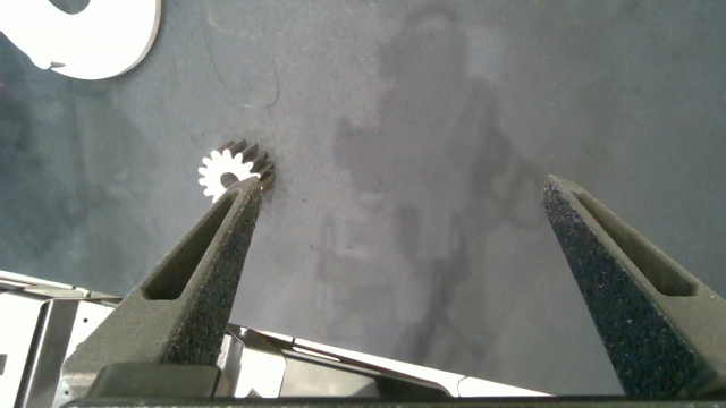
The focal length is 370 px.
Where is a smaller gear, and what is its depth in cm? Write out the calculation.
Location: (235, 163)
Opposite edges: (202, 176), (270, 161)
Apparent size = √((270 - 202)² + (176 - 161)²) = 70 px
True size ≈ 5.2 cm
Depth = focal length · true size / apparent size = 370 · 5.2 / 70 = 27.5 cm
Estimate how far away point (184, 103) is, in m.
0.29
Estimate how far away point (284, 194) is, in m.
0.31
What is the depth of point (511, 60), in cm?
24.9
